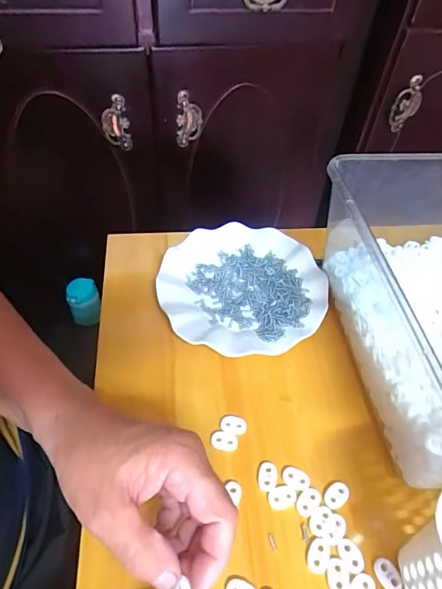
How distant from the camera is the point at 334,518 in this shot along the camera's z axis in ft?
1.061

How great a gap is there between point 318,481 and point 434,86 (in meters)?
0.645

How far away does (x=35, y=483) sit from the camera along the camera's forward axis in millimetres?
382

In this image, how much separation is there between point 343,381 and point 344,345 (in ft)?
0.134

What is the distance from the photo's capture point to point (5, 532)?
0.356 m

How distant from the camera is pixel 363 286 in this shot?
16.28 inches

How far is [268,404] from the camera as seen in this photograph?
387 mm

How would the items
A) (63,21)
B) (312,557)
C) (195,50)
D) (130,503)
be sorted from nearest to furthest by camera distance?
(130,503) < (312,557) < (63,21) < (195,50)

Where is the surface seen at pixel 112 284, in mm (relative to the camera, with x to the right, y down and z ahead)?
(-121, -12, 457)

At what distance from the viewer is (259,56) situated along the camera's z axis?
2.034 ft

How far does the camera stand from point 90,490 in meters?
0.231

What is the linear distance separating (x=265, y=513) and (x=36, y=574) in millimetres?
195

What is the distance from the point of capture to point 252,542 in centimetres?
31.2

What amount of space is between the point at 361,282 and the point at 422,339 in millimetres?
153

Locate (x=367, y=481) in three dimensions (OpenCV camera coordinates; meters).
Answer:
(0.123, 0.158, 0.347)

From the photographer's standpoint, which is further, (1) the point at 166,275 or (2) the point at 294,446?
(1) the point at 166,275

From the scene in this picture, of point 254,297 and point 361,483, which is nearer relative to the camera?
point 361,483

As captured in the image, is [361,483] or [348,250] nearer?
[361,483]

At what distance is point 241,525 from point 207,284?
0.812 feet

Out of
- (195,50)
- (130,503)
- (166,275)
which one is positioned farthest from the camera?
(195,50)

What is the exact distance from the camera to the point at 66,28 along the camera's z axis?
0.527 meters

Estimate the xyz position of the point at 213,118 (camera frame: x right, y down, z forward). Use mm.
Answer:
(-12, -288, 674)

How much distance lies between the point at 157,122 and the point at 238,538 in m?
0.583
